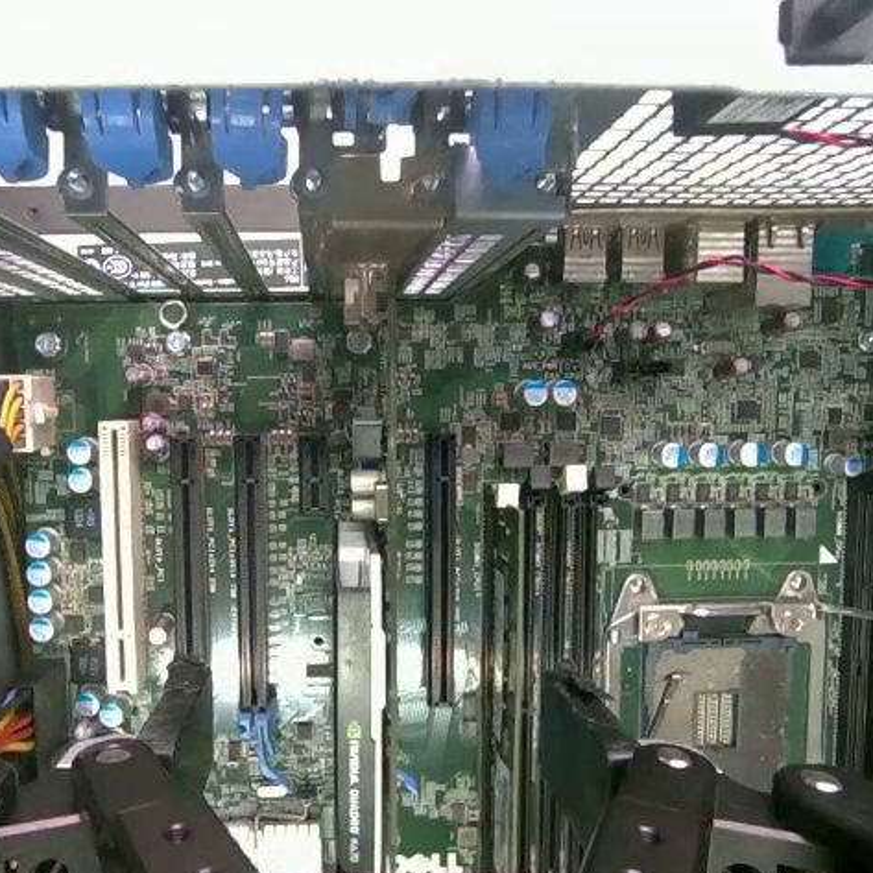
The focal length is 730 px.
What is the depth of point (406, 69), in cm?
8.4
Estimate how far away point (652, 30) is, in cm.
8.5
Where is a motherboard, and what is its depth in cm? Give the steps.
Pixel: (626, 499)
Endpoints: (53, 592), (847, 542)
Span in pixels = sqrt((847 - 53)**2 + (592 - 542)**2) = 796 px
True span ~ 26.6 cm
Depth = focal length * true span / span in pixels = 730 * 26.6 / 796 = 24.4 cm
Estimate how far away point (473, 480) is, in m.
0.24
